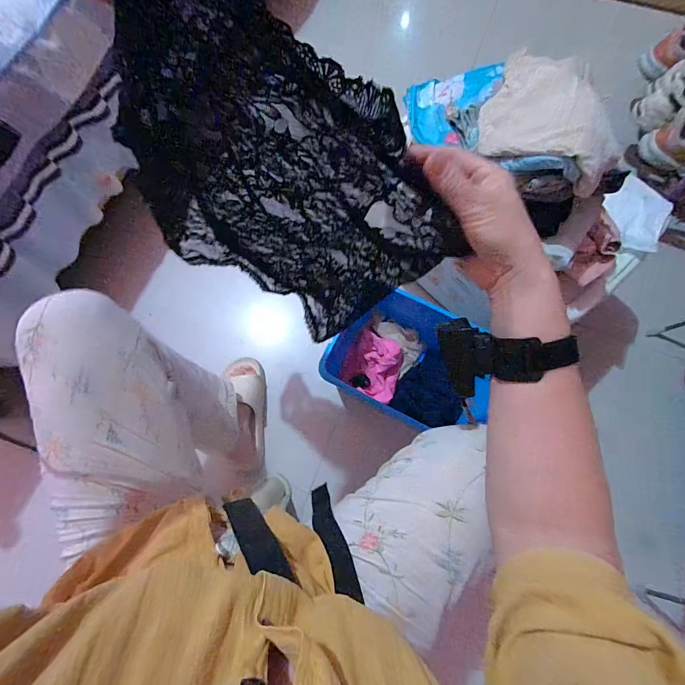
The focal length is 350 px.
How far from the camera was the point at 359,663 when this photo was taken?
221 mm

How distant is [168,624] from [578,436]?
0.999 ft

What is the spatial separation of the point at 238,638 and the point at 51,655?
0.10 meters

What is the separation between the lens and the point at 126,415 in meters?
0.38

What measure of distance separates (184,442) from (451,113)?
61.5 cm

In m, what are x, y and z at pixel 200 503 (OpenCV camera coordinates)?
(-0.147, 0.166, 0.347)

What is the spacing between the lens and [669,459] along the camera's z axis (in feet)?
2.83

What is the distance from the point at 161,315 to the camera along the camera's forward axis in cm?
89.6

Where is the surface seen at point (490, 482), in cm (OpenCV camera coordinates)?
(12.8, 12.2, 30.2)

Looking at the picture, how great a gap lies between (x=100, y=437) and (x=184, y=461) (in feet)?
0.35

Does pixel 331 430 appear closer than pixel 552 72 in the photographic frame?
No

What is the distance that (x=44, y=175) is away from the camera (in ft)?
2.09

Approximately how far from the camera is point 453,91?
55.7 centimetres

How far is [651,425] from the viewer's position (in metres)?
0.89

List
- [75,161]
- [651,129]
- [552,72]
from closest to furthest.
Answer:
[552,72]
[75,161]
[651,129]

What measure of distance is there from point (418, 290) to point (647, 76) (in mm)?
824

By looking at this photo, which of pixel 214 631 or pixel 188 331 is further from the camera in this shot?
pixel 188 331

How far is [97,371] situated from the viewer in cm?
36.6

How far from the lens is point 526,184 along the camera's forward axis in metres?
0.45

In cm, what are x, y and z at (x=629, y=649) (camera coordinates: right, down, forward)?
(15.2, 16.4, 18.4)

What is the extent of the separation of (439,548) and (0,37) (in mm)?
953

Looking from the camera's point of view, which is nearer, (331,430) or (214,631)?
(214,631)

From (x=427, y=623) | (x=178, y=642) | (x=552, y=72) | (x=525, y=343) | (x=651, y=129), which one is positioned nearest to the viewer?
(x=178, y=642)
